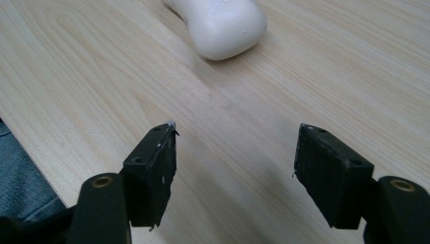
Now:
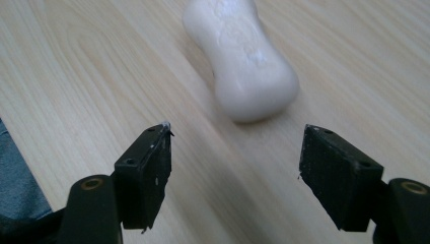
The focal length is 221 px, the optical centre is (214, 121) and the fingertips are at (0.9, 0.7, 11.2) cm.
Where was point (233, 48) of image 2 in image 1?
out of view
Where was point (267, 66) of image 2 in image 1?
[232, 0]
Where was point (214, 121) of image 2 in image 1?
[193, 68]
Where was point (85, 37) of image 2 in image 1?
[63, 15]
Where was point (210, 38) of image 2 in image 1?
out of view
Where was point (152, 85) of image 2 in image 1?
[131, 47]
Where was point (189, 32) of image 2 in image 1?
out of view
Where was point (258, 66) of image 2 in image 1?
[224, 1]
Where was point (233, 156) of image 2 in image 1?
[214, 94]
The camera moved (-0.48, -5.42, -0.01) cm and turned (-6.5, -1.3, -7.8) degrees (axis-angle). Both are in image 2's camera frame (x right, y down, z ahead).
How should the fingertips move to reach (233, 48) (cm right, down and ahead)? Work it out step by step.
Same point in image 1: out of view, so can't triangulate
Depth ≈ 12.8 cm
Right of the camera = (x − centre x) × depth / focal length = (233 − 214) × 12.8 / 221 = 1.1 cm
Down from the camera = (y − centre y) × depth / focal length = (48 − 121) × 12.8 / 221 = -4.2 cm
Offset = (right, down, depth) − fingertips = (1.1, -4.2, 12.8) − (0.9, 0.7, 11.2) = (0.2, -4.9, 1.6) cm
Would closing now pinch that exact spot? no
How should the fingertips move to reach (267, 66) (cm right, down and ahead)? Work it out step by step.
Same point in image 1: (232, 0)
Lens distortion: small
Without the rotation = (232, 0) rotated by (6.5, 1.3, 7.8) degrees = (258, -31)
Disparity in y = -31 − 66 = -97 px
Pixels from centre = -31 − 121 = -152 px
Depth = (focal length × move down − pixels from centre × move ahead) / disparity = (221 × (-5.42) − (-152) × (-0.01)) / (-97) = (-1197.82 − 1.52) / (-97) = -1199.34 / (-97) = 12.4 cm
Right of the camera = (x − centre x) × depth / focal length = (267 − 214) × 12.4 / 221 = 3.0 cm
Down from the camera = (y − centre y) × depth / focal length = (66 − 121) × 12.4 / 221 = -3.1 cm
Offset = (right, down, depth) − fingertips = (3.0, -3.1, 12.4) − (0.9, 0.7, 11.2) = (2.1, -3.8, 1.2) cm
Would closing now pinch that exact spot? no
